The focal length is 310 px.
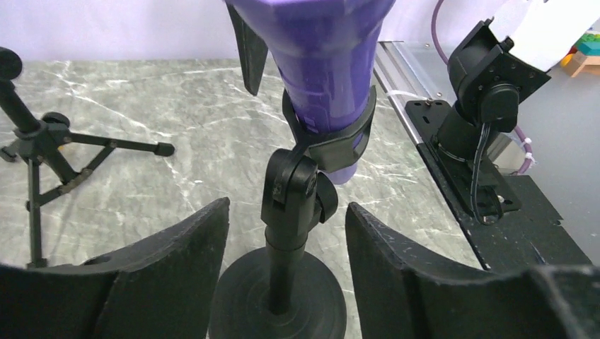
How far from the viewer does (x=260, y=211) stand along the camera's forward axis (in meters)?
0.325

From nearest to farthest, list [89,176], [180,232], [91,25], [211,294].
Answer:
[180,232] → [211,294] → [89,176] → [91,25]

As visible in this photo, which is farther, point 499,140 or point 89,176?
point 499,140

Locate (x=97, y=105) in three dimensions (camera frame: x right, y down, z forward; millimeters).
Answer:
(-272, -89, 410)

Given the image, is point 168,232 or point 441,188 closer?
point 168,232

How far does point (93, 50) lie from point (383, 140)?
0.489 m

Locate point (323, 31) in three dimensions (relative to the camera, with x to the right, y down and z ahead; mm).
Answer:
(6, -35, 75)

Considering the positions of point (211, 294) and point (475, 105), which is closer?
point (211, 294)

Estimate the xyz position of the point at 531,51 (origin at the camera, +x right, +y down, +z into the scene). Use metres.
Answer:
(0.209, -0.108, 0.271)

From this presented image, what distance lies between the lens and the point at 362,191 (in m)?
0.354

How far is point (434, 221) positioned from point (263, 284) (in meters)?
0.198

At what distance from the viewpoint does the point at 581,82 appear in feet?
1.826

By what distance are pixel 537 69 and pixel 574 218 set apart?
0.630 feet

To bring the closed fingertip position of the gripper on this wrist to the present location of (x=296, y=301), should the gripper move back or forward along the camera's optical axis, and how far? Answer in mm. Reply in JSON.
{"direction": "forward", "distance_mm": 106}

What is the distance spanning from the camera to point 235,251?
0.960 feet

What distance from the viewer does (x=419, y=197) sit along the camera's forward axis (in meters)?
0.355

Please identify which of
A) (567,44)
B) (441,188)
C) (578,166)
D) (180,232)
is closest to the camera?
(180,232)

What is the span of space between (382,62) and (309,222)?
47.3cm

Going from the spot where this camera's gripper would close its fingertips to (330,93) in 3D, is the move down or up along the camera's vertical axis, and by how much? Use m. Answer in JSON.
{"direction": "up", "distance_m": 0.044}

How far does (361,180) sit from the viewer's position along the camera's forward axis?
36.4 centimetres

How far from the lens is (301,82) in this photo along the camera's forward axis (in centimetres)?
10.1

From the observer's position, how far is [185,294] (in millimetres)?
93

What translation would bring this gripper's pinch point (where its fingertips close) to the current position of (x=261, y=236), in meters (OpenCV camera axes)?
(-0.032, 0.048, 0.156)

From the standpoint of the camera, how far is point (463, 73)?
0.314 metres

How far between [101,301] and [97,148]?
374 mm

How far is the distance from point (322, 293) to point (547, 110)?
19.21 inches

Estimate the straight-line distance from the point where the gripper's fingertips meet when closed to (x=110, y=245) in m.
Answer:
0.226
